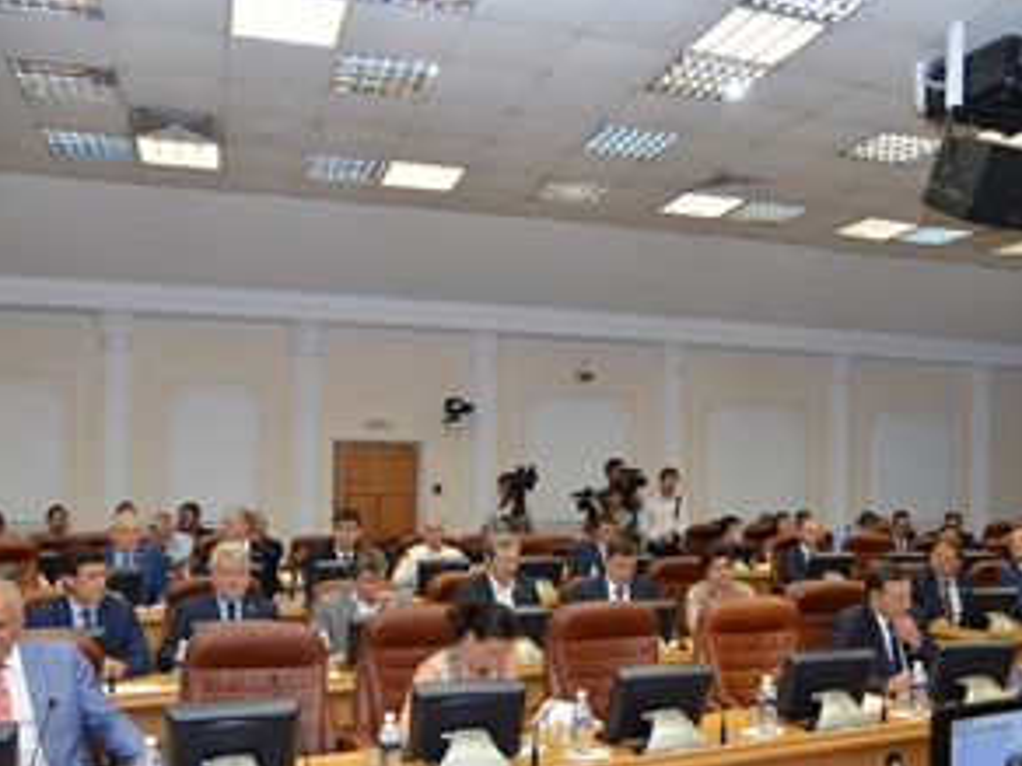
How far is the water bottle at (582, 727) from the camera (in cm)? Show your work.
Edges: (584, 689), (580, 757)
Physical size: about 23.5 cm
Apparent size = sqrt((584 - 580)^2 + (757 - 689)^2) = 68 px
Focal length: about 980 px
Depth = focal length * physical size / apparent size = 980 * 23.5 / 68 = 338.7 cm
